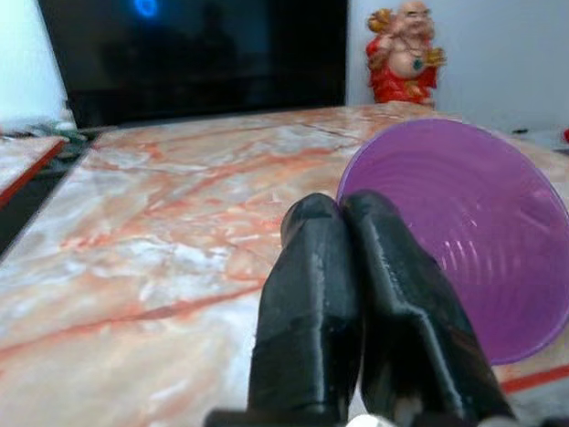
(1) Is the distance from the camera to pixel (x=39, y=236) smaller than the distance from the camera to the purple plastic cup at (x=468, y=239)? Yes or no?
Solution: No
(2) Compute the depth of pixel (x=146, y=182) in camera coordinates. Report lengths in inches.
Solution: 24.7 inches
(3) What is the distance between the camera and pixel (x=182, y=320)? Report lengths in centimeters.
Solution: 32.8 centimeters
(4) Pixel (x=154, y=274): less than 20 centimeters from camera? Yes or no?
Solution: No
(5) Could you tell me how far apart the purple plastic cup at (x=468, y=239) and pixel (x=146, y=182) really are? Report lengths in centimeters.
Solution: 57.8 centimeters
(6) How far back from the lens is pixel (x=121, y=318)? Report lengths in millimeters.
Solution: 334 millimeters
